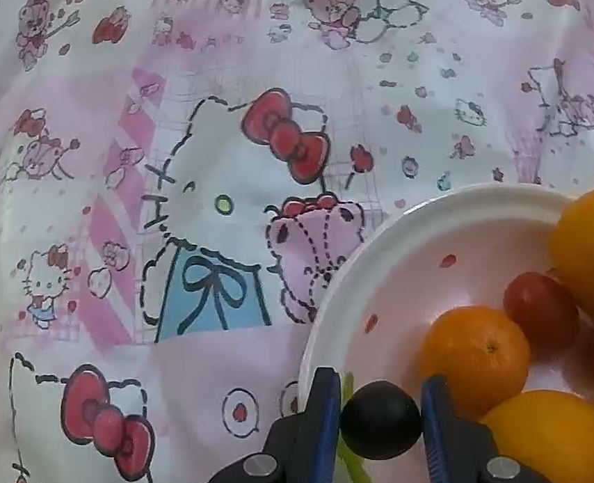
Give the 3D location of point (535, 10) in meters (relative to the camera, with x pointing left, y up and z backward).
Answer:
(-0.160, 0.172, -0.241)

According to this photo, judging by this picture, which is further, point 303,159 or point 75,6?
point 75,6

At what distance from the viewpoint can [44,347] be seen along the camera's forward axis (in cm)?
15.4

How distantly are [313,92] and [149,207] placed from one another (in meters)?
0.105

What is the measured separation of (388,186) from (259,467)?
0.148 metres

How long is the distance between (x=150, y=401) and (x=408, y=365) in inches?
4.19

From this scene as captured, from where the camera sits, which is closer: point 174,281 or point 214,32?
point 174,281

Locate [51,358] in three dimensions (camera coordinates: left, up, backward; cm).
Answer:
(10.5, -4.5, -15.3)

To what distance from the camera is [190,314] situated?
171 mm

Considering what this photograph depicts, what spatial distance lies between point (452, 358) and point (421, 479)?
5.3cm

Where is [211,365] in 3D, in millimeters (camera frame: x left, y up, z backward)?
(35, -48, -161)

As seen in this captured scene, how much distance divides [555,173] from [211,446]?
0.211m

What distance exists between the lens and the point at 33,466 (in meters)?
0.136

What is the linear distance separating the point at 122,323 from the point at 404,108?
0.167 meters

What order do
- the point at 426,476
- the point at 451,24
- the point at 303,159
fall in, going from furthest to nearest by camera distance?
the point at 451,24 → the point at 303,159 → the point at 426,476

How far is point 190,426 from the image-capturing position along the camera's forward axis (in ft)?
0.498

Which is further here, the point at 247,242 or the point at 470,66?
the point at 470,66

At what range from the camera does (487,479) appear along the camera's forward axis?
65 millimetres

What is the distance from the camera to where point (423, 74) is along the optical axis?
215 millimetres

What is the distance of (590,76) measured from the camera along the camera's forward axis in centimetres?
22.8

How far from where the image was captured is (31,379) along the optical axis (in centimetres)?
14.7

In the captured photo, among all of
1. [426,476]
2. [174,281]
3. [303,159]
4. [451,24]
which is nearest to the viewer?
[426,476]

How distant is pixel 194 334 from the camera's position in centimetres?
16.8
